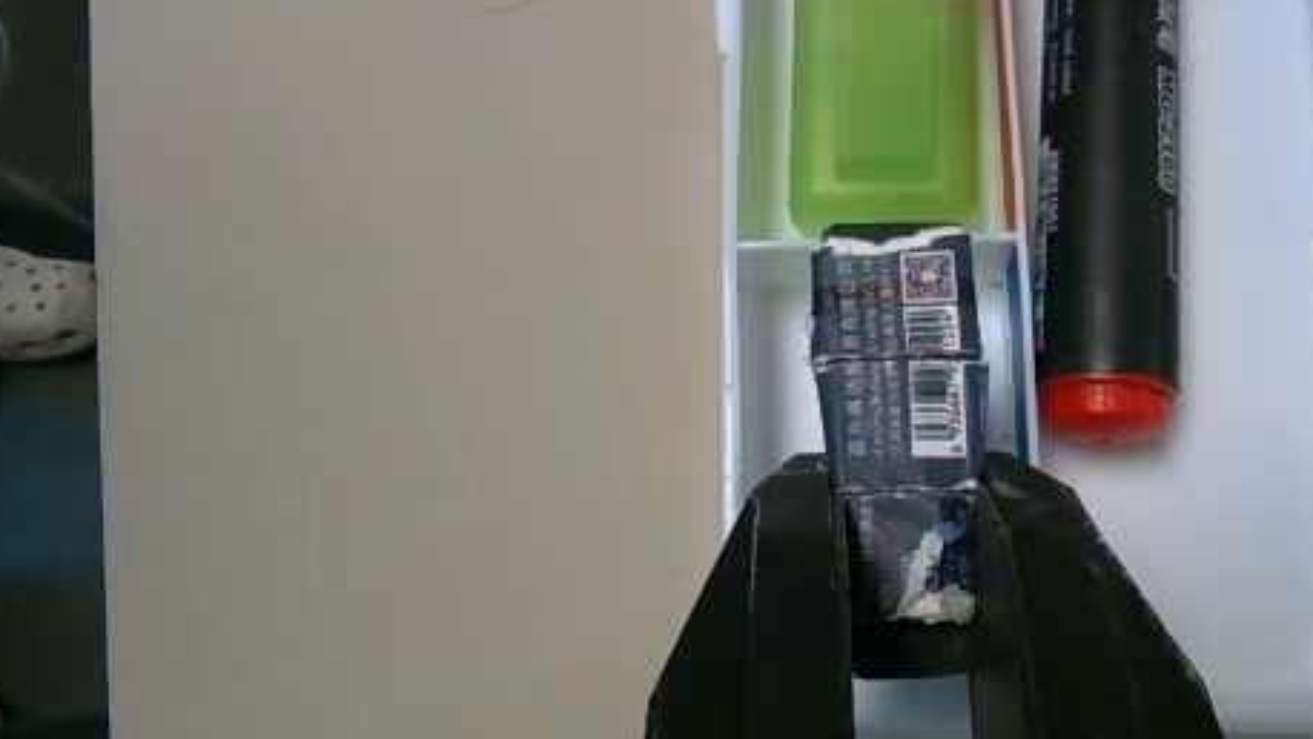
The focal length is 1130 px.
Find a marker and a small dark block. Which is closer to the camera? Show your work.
Marker: at (1113, 87), depth ≈ 14.6 cm
Small dark block: at (901, 356), depth ≈ 11.2 cm
Comparison: 11.2 < 14.6
Closer to the camera: small dark block
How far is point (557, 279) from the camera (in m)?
0.16
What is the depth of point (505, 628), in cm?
15.0
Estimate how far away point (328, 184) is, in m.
0.17
